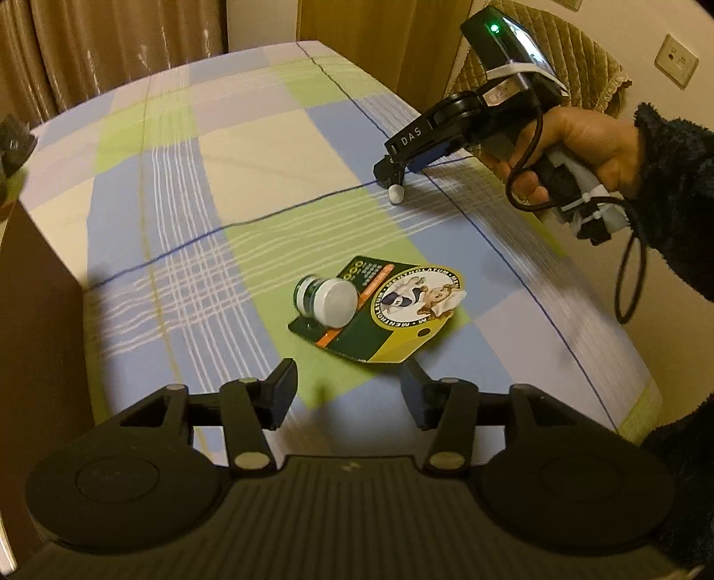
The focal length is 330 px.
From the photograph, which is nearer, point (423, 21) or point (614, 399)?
point (614, 399)

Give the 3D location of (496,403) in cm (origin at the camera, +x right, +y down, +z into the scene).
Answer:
(4.6, 3.8, 9.4)

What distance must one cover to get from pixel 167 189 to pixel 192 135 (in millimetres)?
98

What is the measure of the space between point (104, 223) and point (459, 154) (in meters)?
0.41

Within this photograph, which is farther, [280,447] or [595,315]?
[595,315]

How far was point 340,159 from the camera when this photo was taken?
340 millimetres

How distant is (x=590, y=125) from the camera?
6.87 inches

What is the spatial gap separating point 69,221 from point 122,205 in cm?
7.2

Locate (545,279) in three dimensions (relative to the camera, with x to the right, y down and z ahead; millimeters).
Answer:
(192, -6, 290)

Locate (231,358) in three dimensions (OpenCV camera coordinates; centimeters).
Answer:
(-8.3, 5.1, 21.5)

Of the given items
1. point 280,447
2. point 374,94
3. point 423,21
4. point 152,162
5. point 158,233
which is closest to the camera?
point 280,447

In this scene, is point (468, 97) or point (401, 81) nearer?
point (468, 97)

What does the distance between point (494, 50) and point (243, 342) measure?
0.931 ft

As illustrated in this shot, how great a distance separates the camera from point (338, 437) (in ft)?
0.64

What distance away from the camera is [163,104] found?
1.248 feet

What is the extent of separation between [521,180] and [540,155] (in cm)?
2.5

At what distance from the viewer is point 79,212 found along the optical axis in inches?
10.39

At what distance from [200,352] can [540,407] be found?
0.21 m

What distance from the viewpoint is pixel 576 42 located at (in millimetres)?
443

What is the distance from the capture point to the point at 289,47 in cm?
52.3

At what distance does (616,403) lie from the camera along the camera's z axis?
0.23 meters

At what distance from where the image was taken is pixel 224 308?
23.4 centimetres

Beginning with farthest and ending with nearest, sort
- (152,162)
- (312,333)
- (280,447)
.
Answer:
(152,162) → (312,333) → (280,447)
